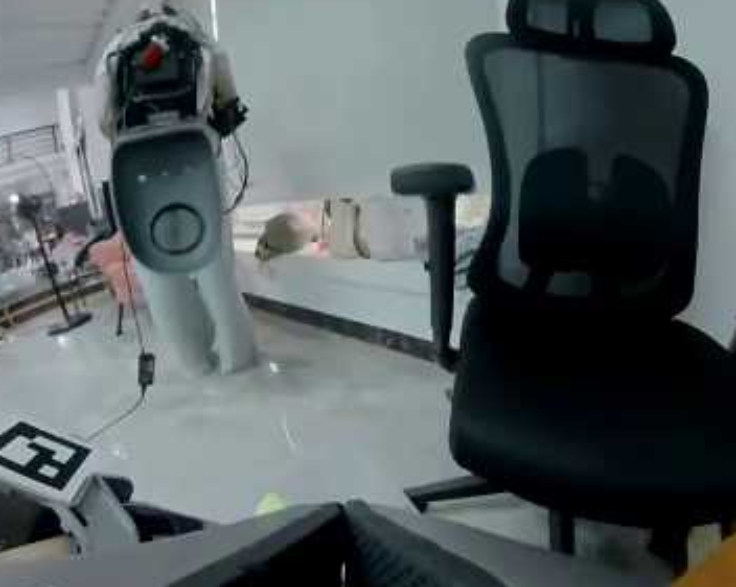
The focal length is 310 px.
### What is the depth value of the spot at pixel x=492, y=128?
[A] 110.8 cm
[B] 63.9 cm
[B] 63.9 cm

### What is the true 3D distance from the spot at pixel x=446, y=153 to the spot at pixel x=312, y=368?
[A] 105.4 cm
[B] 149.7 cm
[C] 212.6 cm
[A] 105.4 cm

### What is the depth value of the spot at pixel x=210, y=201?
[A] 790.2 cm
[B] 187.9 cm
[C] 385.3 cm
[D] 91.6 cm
[D] 91.6 cm

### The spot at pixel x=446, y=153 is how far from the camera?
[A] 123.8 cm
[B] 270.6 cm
[A] 123.8 cm

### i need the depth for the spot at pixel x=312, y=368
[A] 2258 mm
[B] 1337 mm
[B] 1337 mm

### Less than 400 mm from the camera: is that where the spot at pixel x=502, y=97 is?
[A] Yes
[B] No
[B] No

